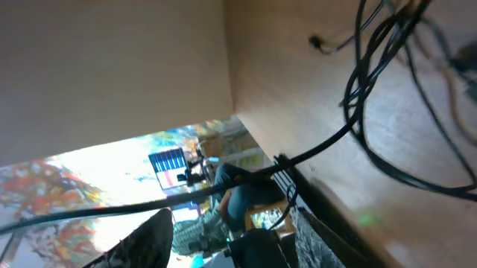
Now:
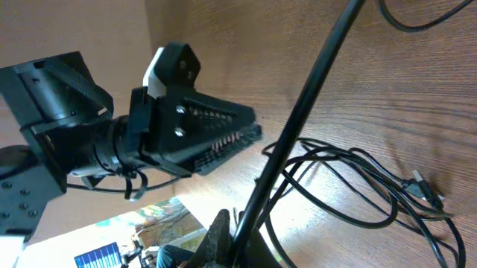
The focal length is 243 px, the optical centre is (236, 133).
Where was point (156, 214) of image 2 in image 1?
[217, 128]
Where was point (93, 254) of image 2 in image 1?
[164, 155]
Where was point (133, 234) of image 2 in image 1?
[196, 143]
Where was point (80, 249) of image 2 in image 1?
[153, 149]
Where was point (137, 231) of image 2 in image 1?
[199, 142]
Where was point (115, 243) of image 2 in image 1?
[181, 149]
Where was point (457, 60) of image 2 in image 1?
out of view
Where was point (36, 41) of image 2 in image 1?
out of view
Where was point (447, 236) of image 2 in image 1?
out of view
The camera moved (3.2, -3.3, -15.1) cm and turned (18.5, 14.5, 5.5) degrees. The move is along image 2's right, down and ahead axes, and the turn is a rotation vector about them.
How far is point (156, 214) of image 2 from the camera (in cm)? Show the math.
Match in image 1: (217, 128)
Lens distortion: small
With the camera's turn undone = (217, 128) rotated by (-18.5, -14.5, -5.5) degrees = (153, 216)
Disparity in x = 153 - 156 = -3 px, too small to triangulate
Estimated depth ≈ 240.8 cm
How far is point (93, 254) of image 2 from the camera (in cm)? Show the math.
Match in image 1: (164, 155)
Lens distortion: small
With the camera's turn undone = (164, 155) rotated by (-18.5, -14.5, -5.5) degrees = (85, 261)
Disparity in x = 85 - 93 = -8 px, too small to triangulate
Estimated depth ≈ 212.1 cm
